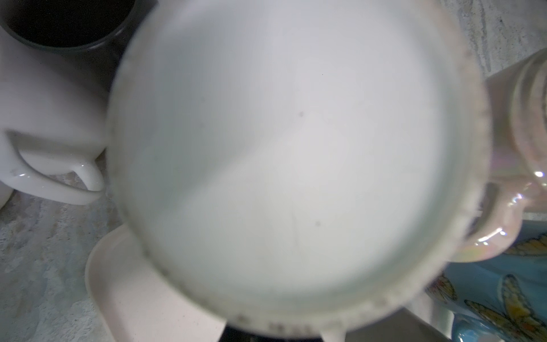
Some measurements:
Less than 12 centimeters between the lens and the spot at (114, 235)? nope
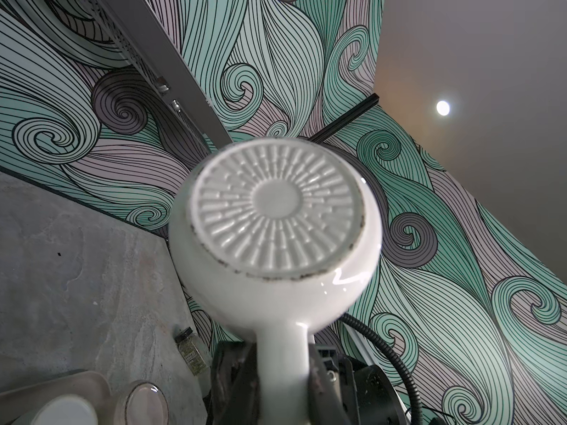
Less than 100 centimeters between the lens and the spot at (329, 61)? yep
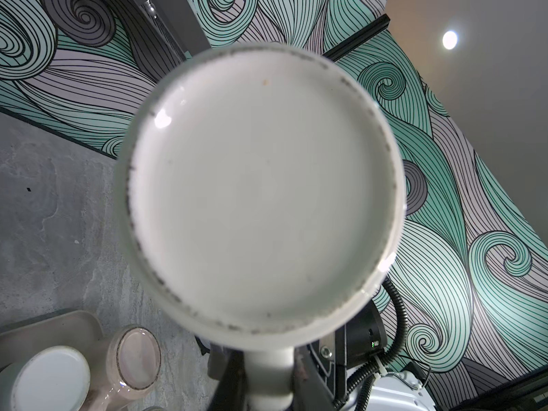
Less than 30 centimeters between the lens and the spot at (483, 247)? nope
